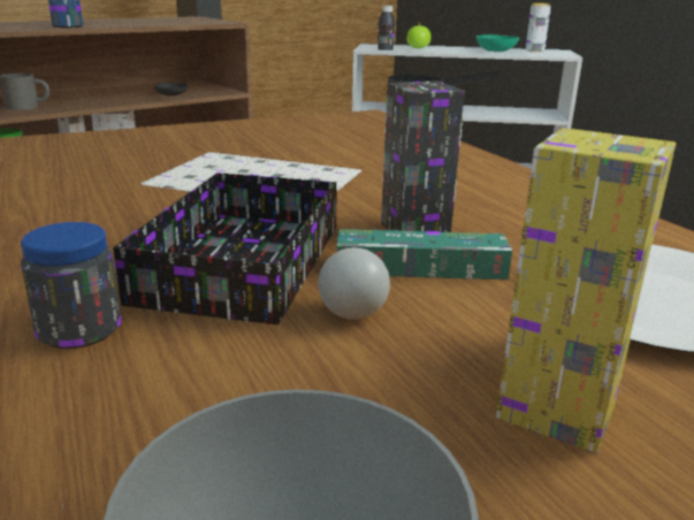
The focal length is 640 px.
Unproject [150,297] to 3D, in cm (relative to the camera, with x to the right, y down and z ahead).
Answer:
(-19.3, 3.7, 62.7)

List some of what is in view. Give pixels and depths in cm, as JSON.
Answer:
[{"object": "jar", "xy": [70, 284], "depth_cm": 53.5}, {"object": "box", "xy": [580, 280], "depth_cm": 41.9}, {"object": "bin", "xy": [229, 231], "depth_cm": 81.9}]

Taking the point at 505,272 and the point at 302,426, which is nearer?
the point at 302,426

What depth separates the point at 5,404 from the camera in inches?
19.32

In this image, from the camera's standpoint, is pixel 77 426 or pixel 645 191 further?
pixel 77 426

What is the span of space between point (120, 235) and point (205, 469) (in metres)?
0.499

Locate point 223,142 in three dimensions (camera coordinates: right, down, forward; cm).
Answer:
(-24.3, -23.3, 126.1)

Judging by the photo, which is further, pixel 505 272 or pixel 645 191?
pixel 505 272

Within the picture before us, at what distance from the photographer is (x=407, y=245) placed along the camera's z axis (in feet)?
2.310

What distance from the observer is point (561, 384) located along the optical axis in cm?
45.2

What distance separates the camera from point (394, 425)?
383mm

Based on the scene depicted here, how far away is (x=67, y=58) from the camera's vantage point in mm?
1847

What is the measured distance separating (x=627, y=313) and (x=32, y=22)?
5.890 ft

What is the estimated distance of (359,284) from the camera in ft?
1.918

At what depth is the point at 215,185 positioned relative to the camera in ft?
2.775

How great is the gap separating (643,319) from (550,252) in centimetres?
26.7

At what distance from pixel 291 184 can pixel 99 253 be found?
0.330 metres

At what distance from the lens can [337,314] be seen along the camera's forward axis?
0.609 m
